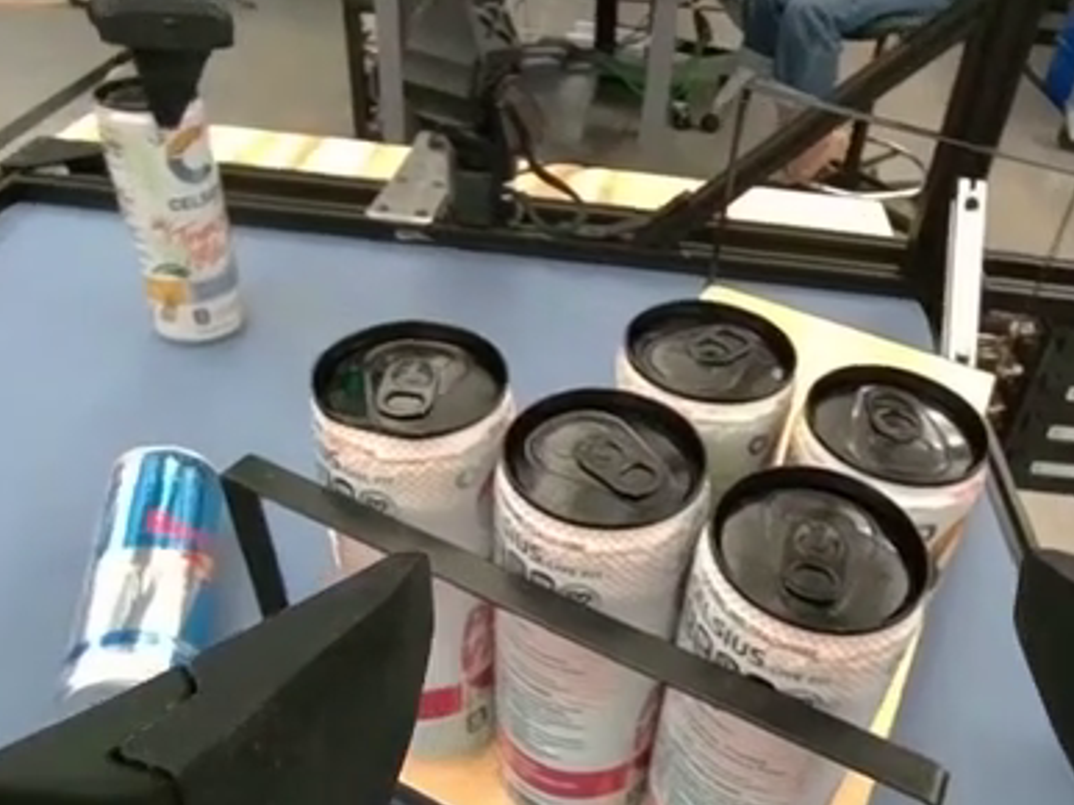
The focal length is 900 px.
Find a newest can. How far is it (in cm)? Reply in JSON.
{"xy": [156, 159], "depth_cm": 50.1}
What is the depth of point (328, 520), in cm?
23.8
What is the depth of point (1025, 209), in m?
3.123
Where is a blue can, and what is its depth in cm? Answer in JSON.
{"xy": [145, 625], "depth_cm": 35.4}
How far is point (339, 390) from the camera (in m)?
0.245
